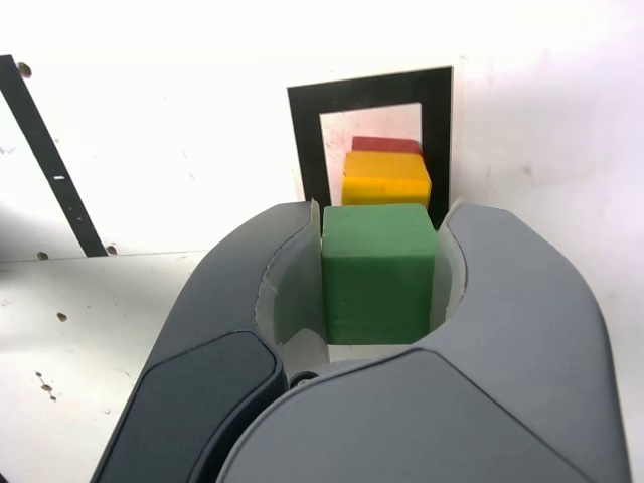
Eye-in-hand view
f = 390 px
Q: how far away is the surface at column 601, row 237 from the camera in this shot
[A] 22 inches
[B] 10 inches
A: B
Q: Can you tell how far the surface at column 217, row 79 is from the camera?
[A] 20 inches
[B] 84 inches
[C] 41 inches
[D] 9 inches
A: D
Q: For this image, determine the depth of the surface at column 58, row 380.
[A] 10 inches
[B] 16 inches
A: B
